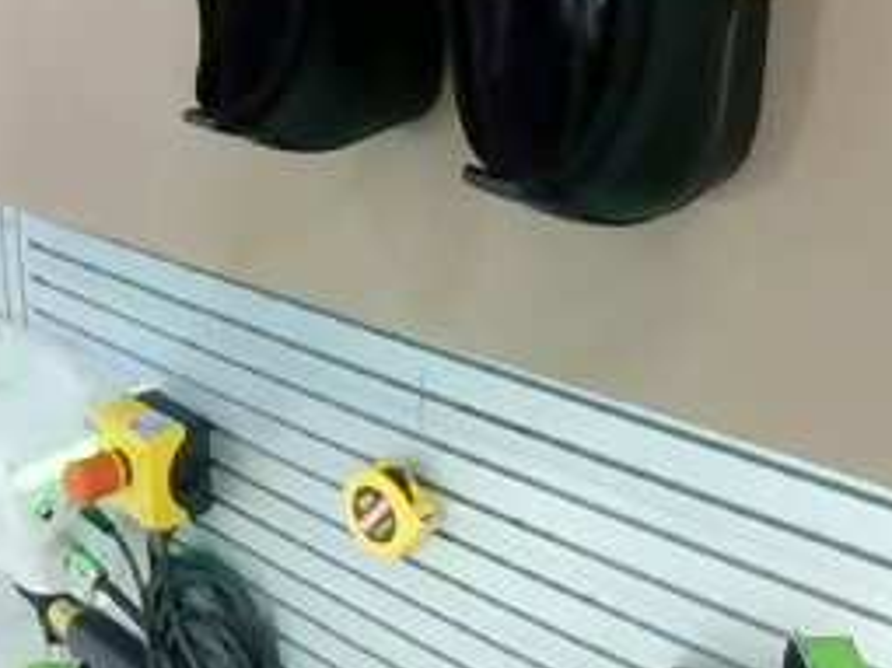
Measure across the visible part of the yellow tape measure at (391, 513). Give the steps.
Actual size ~ 6.2 cm
Edges: (355, 477), (421, 544)
Size in pixels = sqrt((421 - 355)**2 + (544 - 477)**2) = 94 px
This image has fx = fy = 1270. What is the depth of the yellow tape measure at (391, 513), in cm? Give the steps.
Depth = focal length * actual size / size in pixels = 1270 * 6.2 / 94 = 83.8 cm
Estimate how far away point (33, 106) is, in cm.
73.4
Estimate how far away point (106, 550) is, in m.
1.000
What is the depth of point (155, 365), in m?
0.967
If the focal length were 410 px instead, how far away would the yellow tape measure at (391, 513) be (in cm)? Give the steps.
Depth = focal length * actual size / size in pixels = 410 * 6.2 / 94 = 27.0 cm
